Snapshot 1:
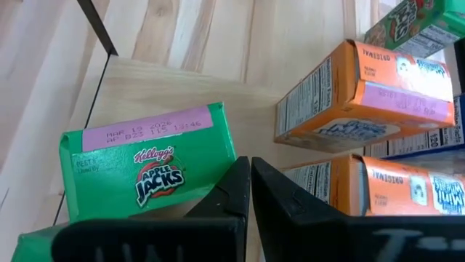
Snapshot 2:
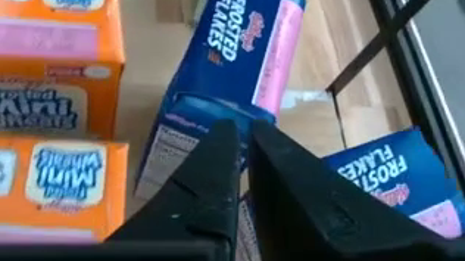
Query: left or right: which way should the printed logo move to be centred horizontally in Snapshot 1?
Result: left
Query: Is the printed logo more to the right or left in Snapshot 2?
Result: left
